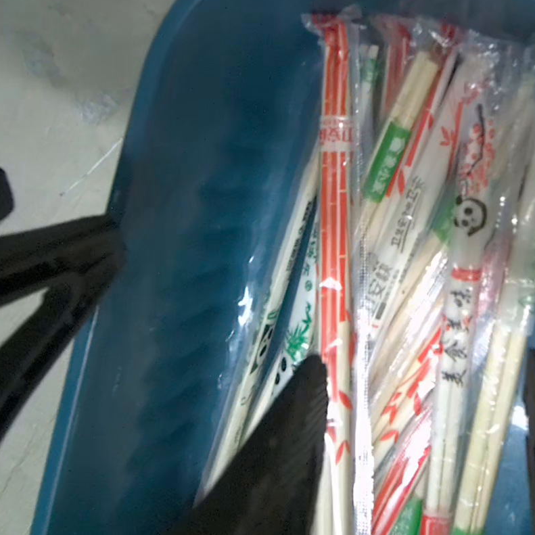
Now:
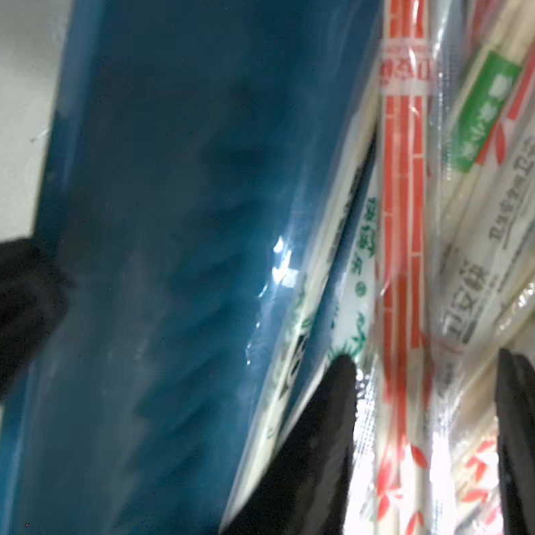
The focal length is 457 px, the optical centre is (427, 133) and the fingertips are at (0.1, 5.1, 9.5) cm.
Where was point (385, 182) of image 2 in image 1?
[323, 209]
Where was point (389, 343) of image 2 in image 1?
[326, 320]
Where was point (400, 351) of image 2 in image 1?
[333, 326]
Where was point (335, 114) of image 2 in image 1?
[294, 164]
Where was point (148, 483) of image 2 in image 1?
[149, 442]
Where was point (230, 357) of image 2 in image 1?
[214, 349]
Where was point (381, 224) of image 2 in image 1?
[320, 238]
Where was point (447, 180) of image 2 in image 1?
[366, 207]
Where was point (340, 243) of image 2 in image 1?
[297, 257]
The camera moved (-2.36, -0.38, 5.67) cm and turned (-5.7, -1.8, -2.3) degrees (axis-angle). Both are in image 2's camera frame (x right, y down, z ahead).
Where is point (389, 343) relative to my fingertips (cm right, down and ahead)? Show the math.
In image 1: (326, 320)
Lens distortion: small
With the camera's turn undone = (326, 320) rotated by (5.7, 1.8, 2.3) degrees = (338, 264)
Parallax in y = 264 − 343 = -79 px
Pixels from centre = 264 − 133 = 131 px
Depth = (focal length × move down − pixels from centre × move ahead) / parallax = (457 × (-0.38) − 131 × 5.67) / (-79) = (-173.66 − 742.77) / (-79) = -916.43 / (-79) = 11.6 cm
Right of the camera ≈ -1.0 cm
Down from the camera ≈ 5.0 cm
From the fingertips = (right, down, depth) − fingertips = (-1.0, 5.0, 11.6) − (0.1, 5.1, 9.5) = (-1.1, -0.1, 2.1) cm
Between the fingers? no
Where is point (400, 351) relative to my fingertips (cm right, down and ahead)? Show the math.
In image 1: (333, 326)
Lens distortion: small
With the camera's turn undone = (333, 326) rotated by (5.7, 1.8, 2.3) degrees = (344, 270)
Parallax in y = 270 − 351 = -81 px
Pixels from centre = 270 − 133 = 137 px
Depth = (focal length × move down − pixels from centre × move ahead) / parallax = (457 × (-0.38) − 137 × 5.67) / (-81) = (-173.66 − 776.79) / (-81) = -950.45 / (-81) = 11.7 cm
Right of the camera ≈ -0.7 cm
Down from the camera ≈ 5.2 cm
From the fingertips = (right, down, depth) − fingertips = (-0.7, 5.2, 11.7) − (0.1, 5.1, 9.5) = (-0.8, 0.1, 2.2) cm
Between the fingers? no
